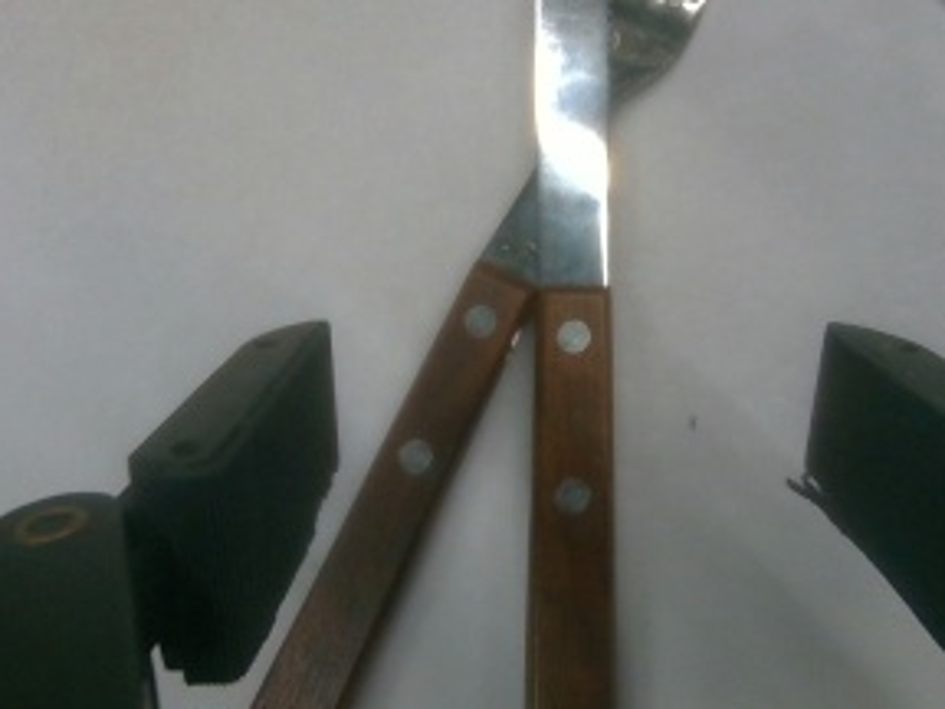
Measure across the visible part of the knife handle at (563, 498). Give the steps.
True size: about 1.4 cm
Endpoints: (533, 498), (611, 498)
Apparent size = 611 - 533 = 78 px
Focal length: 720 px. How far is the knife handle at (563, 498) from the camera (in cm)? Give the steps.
Distance = focal length * true size / apparent size = 720 * 1.4 / 78 = 12.9 cm
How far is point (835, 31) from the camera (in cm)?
14.4
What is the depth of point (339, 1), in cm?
15.6
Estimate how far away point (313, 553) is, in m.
0.14
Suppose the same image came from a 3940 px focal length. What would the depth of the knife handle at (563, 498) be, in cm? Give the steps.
Distance = focal length * true size / apparent size = 3940 * 1.4 / 78 = 70.7 cm
